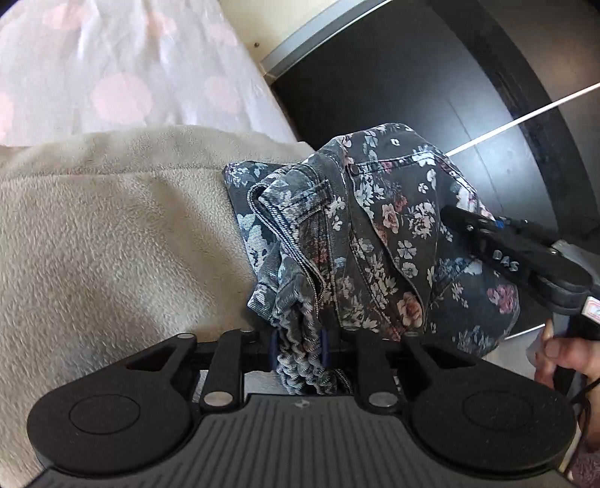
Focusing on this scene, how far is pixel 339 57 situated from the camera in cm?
113.2

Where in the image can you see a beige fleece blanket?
(113, 233)

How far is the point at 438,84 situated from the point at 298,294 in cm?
124.7

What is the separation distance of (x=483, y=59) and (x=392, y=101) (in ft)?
1.635

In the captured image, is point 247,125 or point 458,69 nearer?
point 247,125

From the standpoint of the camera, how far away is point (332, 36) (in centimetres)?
110.9

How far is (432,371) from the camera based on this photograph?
0.067 m

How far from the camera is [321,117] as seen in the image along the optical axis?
4.233ft

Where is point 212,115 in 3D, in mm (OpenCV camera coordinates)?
(-90, -133, 245)

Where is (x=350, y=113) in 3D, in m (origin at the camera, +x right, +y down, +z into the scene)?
(0.227, -0.647, 1.203)

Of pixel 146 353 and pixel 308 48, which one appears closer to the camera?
pixel 146 353

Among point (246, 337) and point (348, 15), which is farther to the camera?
point (348, 15)

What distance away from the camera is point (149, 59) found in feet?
0.652

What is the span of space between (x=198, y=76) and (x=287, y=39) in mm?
1315

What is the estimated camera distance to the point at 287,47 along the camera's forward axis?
1196 millimetres

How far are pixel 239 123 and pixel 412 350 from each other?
276 millimetres

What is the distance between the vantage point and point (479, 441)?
39 mm

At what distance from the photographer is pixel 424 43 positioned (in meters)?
0.907
